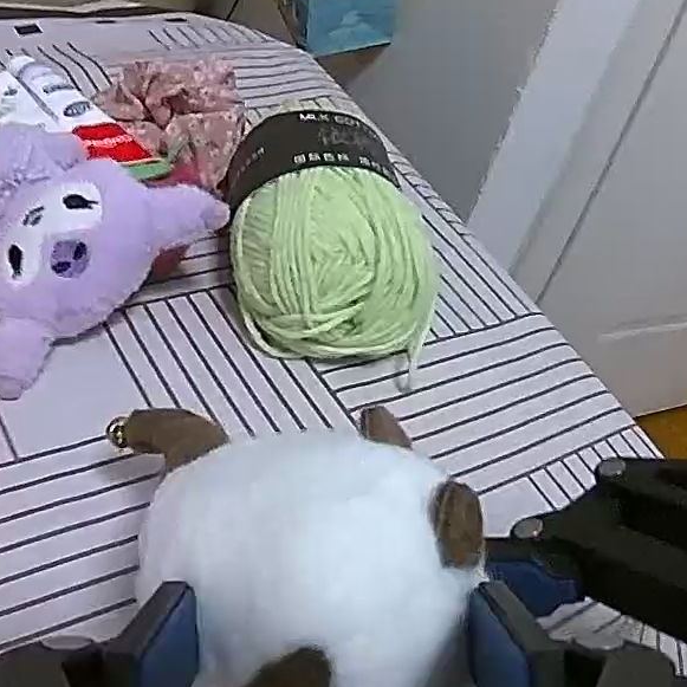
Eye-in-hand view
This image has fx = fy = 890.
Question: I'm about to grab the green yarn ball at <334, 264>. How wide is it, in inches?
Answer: 3.2 inches.

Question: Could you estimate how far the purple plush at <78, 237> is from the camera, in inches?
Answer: 12.5 inches.

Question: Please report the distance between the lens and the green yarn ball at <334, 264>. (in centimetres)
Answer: 33.1 centimetres.

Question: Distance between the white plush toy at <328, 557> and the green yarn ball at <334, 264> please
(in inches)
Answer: 7.7 inches.

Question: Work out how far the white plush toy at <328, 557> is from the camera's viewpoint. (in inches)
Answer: 6.0 inches.

